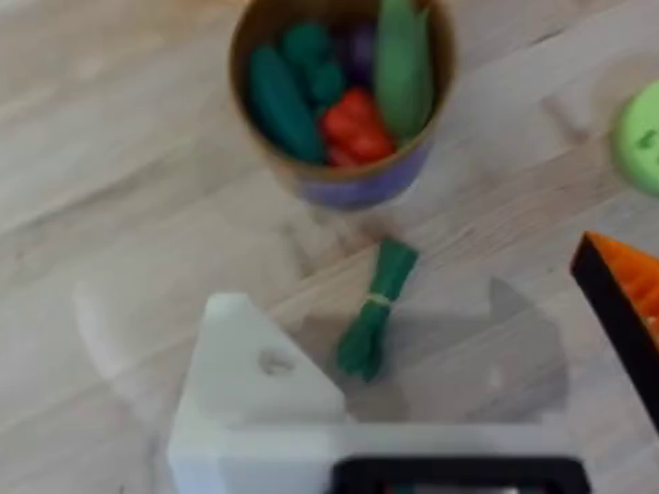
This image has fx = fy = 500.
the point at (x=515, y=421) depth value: 0.34 m
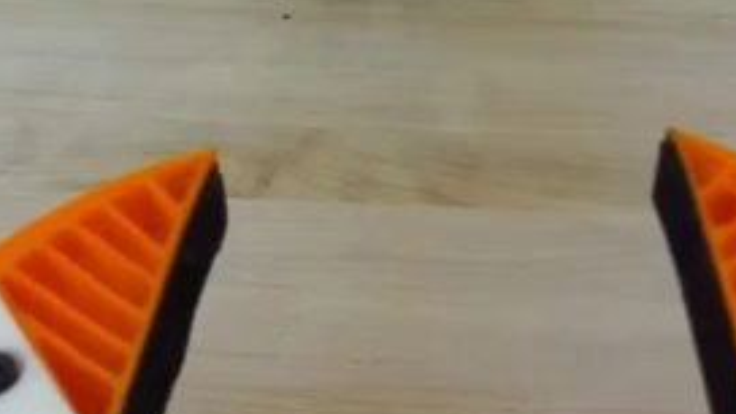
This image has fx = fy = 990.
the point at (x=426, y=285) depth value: 0.38 m
